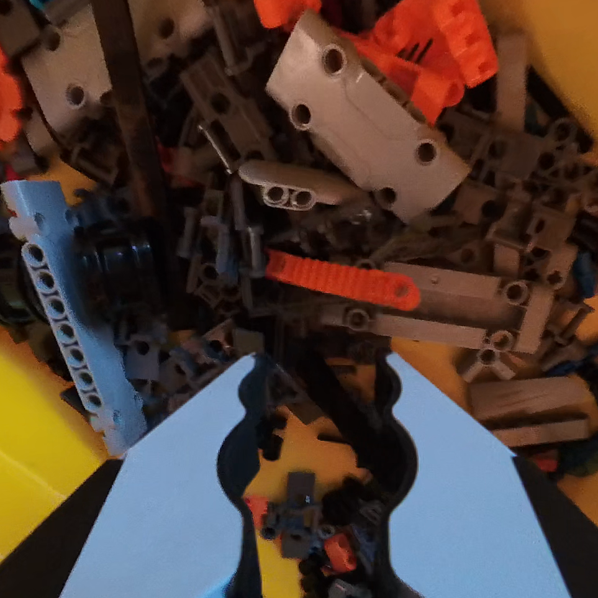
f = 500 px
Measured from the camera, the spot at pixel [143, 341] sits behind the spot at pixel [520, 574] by 12 centimetres.
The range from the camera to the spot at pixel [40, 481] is 15 centimetres.
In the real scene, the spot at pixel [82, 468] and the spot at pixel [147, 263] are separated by 8 centimetres, point to point.
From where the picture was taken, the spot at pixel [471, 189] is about 16 centimetres away.
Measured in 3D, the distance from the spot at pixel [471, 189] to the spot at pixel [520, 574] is 12 centimetres.
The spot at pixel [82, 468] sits 17 centimetres from the camera.
